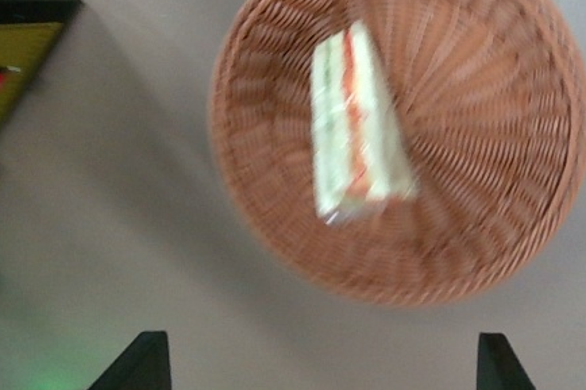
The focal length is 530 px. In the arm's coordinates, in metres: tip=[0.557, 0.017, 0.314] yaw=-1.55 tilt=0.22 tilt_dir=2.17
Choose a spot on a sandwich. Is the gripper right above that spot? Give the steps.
Sandwich: at (357, 124)
Going straight down, the gripper lands at: (414, 135)
Gap right in the picture ≈ -0.033 m
Gap up in the picture ≈ 0.025 m
Picture right, in the arm's axes = (cos(yaw), sin(yaw)) = (cos(-1.55), sin(-1.55)) = (0.021, -1.000)
Picture up, in the arm's axes = (-sin(yaw), cos(yaw)) = (1.000, 0.021)
Move = gap right × picture right + gap up × picture up = -0.033 × (0.021, -1.000) + 0.025 × (1.000, 0.021) = (0.024, 0.034) m
Goal = tip + move = (0.557, 0.017) + (0.024, 0.034) = (0.581, 0.051) m
Length of the move = √(0.024² + 0.034²) = 0.042 m
Lined up (within 0.02 m)? 0.042 ≥ 0.02, so no
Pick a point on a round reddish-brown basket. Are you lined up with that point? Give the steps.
Round reddish-brown basket: at (527, 45)
Going straight down, the gripper lands at: (414, 135)
Gap right in the picture ≈ 0.084 m
Gap up in the picture ≈ 0.075 m
Picture right, in the arm's axes = (cos(yaw), sin(yaw)) = (cos(-1.55), sin(-1.55)) = (0.021, -1.000)
Picture up, in the arm's axes = (-sin(yaw), cos(yaw)) = (1.000, 0.021)
Move = gap right × picture right + gap up × picture up = 0.084 × (0.021, -1.000) + 0.075 × (1.000, 0.021) = (0.077, -0.082) m
Goal = tip + move = (0.557, 0.017) + (0.077, -0.082) = (0.634, -0.065) m
Length of the move = √(0.077² + (-0.082)²) = 0.112 m
Lined up (within 0.02 m)? 0.112 ≥ 0.02, so no
